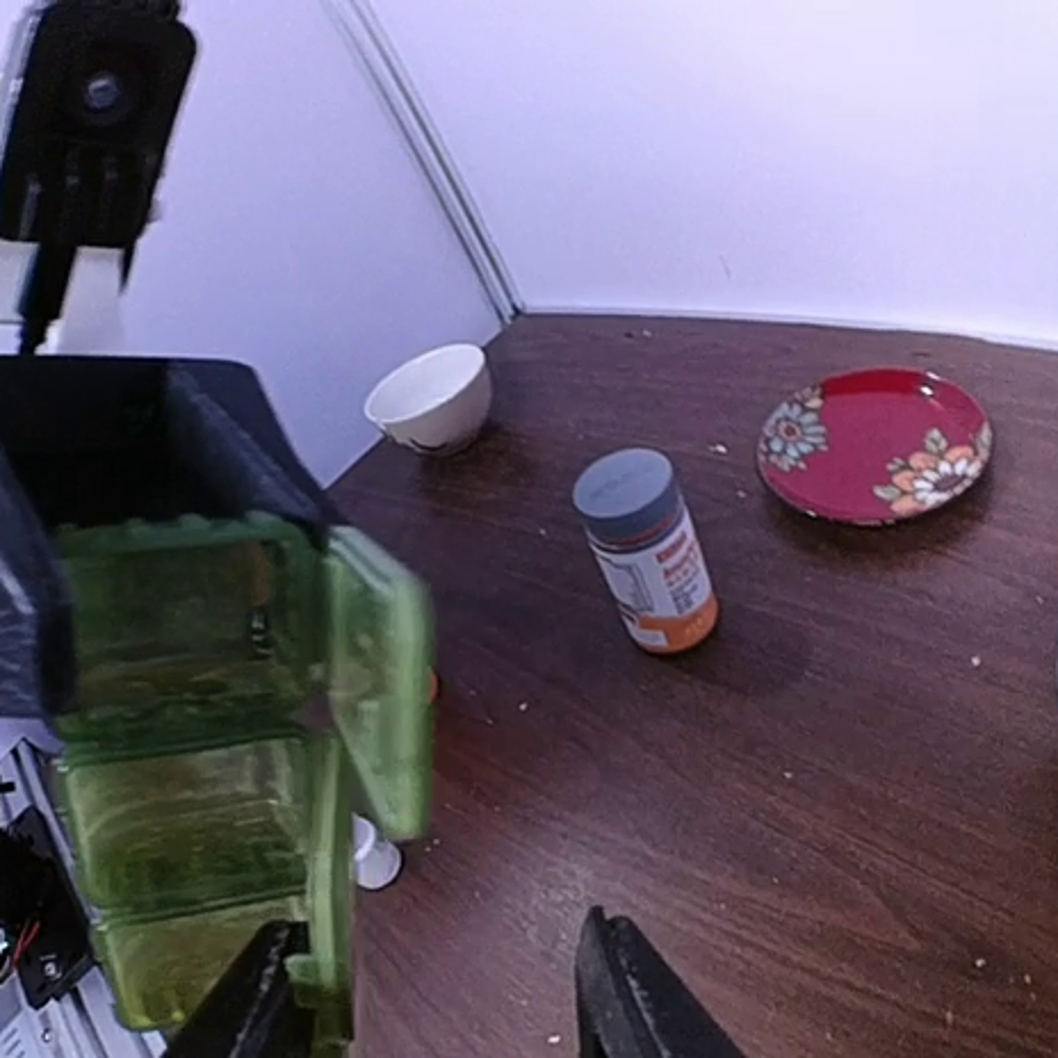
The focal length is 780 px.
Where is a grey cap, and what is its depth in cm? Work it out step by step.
Position in the image: (628, 491)
Endpoints: (582, 516), (674, 470)
Size in pixels = √((674 − 582)² + (516 − 470)²) = 103 px
Actual size ≈ 5.0 cm
Distance = focal length × actual size / size in pixels = 780 × 5.0 / 103 = 37.9 cm
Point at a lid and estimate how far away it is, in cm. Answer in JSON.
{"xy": [379, 603], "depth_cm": 7.7}
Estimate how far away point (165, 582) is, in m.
0.101
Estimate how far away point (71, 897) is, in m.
0.463
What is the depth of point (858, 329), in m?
0.548
